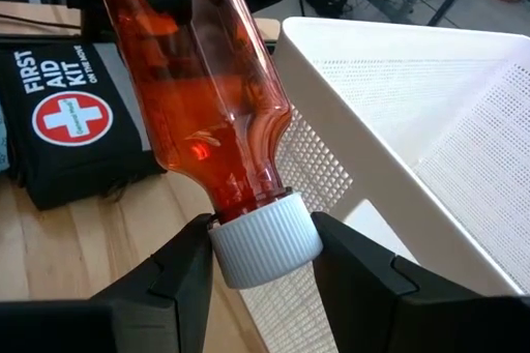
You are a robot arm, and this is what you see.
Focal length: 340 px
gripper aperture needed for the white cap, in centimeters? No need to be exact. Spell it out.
Two centimetres
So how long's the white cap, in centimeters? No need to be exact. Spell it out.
Three centimetres
